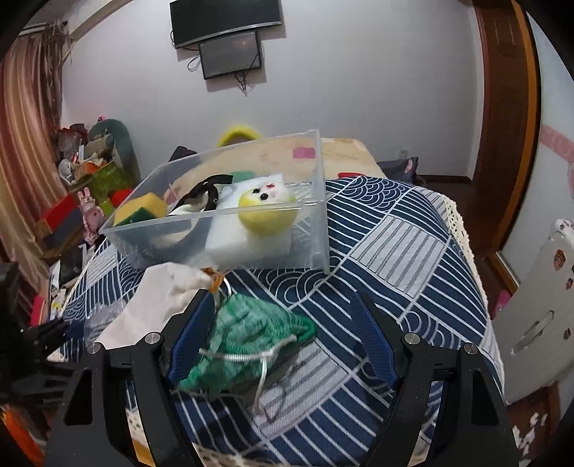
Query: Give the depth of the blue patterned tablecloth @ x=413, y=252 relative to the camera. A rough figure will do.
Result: 17 cm
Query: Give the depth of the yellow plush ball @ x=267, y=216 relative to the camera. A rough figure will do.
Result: 15 cm
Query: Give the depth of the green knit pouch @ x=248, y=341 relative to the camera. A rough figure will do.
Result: 13 cm
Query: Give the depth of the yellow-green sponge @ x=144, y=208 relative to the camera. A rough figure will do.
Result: 19 cm
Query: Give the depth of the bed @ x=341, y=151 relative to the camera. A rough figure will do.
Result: 73 cm
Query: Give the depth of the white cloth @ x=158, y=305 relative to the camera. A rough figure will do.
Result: 13 cm
